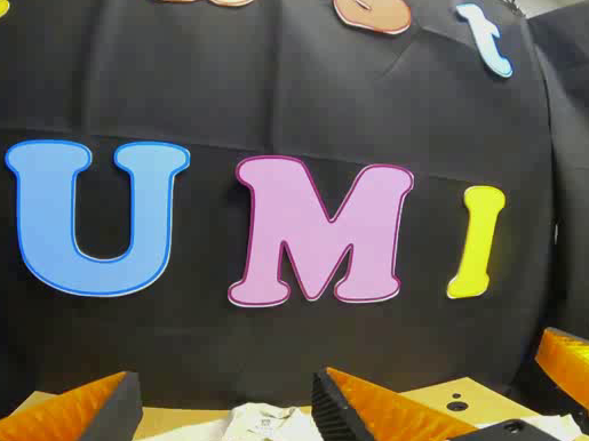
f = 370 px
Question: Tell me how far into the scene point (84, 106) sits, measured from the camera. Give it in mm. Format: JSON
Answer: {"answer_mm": 529}

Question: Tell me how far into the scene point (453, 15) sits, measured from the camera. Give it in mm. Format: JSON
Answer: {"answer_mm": 752}

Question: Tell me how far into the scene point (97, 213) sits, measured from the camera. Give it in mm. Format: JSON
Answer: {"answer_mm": 557}

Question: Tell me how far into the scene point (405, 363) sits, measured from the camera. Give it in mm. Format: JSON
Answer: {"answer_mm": 767}

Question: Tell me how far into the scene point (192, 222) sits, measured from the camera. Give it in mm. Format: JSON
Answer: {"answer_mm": 620}

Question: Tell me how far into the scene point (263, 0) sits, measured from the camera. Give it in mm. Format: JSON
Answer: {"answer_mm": 613}

